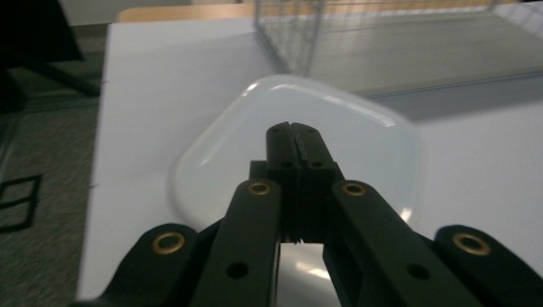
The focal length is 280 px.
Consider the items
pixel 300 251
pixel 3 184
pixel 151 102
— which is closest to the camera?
pixel 300 251

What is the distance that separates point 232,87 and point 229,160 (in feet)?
0.32

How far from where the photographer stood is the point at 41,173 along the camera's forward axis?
3.088 ft

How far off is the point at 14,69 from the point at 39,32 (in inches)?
18.09

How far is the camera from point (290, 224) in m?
0.09

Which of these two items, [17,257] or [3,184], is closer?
[17,257]

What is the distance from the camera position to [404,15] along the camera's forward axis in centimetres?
40.2

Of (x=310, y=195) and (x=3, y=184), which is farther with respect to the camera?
(x=3, y=184)

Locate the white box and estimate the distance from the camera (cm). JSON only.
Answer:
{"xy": [359, 142], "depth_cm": 24.4}

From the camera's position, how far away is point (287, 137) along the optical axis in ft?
0.35

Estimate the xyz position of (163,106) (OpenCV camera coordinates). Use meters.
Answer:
(-0.099, -0.043, 0.254)

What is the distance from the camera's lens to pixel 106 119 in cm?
23.9

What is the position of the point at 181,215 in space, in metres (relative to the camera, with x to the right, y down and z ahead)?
(-0.060, 0.041, 0.183)

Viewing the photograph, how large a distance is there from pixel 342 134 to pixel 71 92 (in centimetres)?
137.5

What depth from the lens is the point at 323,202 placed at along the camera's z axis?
0.277 feet

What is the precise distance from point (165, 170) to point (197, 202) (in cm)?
3.9

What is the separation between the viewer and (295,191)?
0.09 m

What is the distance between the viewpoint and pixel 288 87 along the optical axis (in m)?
0.28
